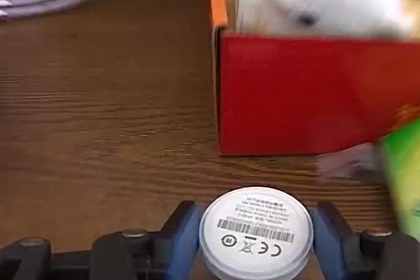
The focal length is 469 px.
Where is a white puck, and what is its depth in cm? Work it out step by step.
Pixel: (255, 237)
Endpoints: (199, 238), (313, 238)
Size in pixels = 313 - 199 = 114 px
Real size: about 3.2 cm
Distance = focal length * real size / size in pixels = 469 * 3.2 / 114 = 13.2 cm
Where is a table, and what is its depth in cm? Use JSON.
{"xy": [110, 110], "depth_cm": 25.4}
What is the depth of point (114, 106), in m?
0.258
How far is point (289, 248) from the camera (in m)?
0.124
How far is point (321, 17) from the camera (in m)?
0.189
